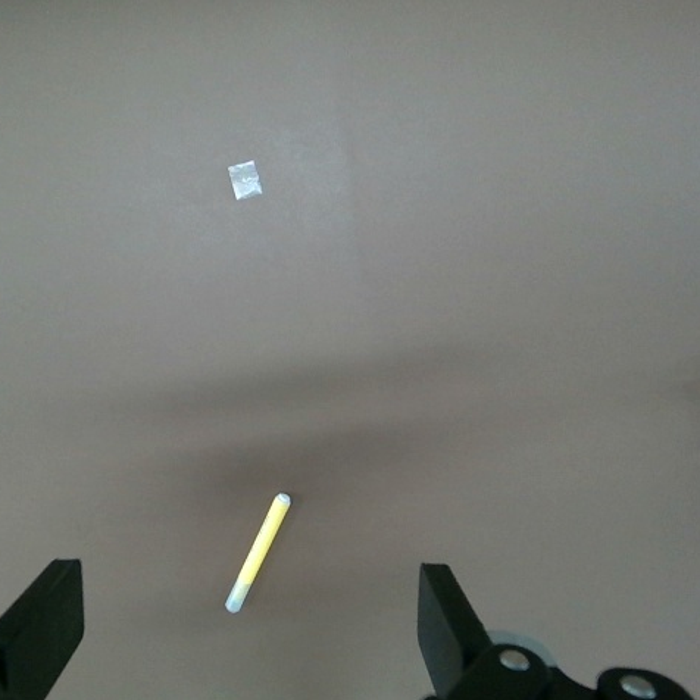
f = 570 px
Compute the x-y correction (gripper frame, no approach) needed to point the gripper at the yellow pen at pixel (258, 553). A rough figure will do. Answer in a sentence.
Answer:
The sideways and vertical offset from the gripper's axis to the yellow pen at pixel (258, 553) is 1in to the left and 6in down.
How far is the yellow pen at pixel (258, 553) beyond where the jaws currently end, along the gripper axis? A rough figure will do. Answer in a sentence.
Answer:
The forward distance from the fingertips along the tool axis to the yellow pen at pixel (258, 553) is 15in.
